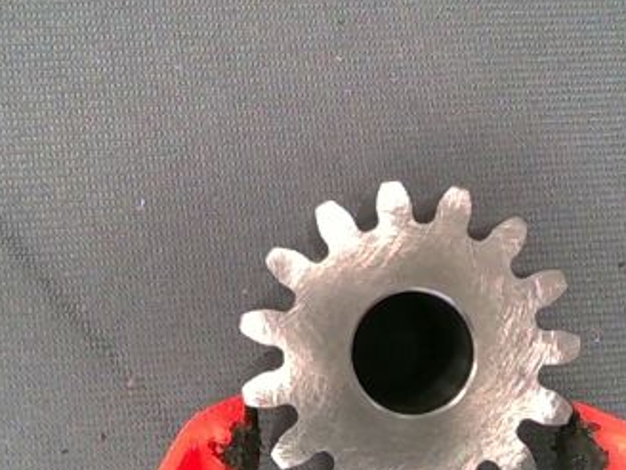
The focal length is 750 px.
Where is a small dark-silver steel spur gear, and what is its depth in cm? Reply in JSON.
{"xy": [409, 352], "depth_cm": 10.1}
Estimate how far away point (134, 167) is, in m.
0.11
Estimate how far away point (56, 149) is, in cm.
10.7
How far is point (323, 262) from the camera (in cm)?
9.9
